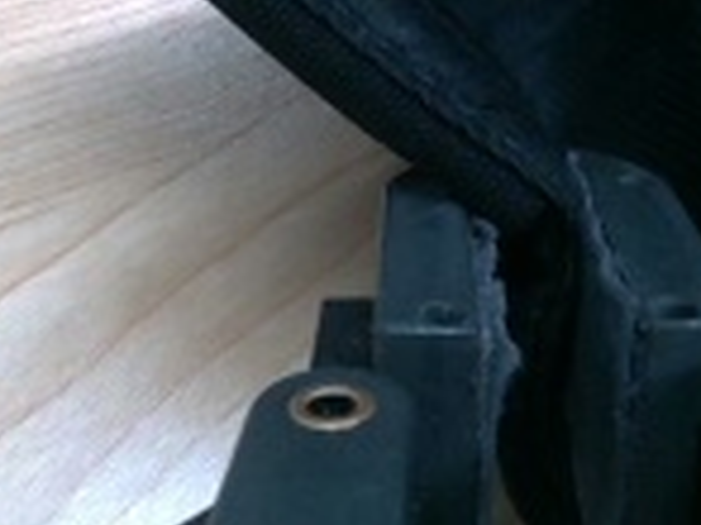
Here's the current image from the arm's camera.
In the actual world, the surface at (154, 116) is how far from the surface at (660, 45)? 69 mm
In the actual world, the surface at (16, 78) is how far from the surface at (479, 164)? 82 mm
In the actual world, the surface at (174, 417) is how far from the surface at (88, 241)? 26 mm
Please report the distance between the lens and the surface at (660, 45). 130 mm
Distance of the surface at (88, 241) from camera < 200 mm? yes
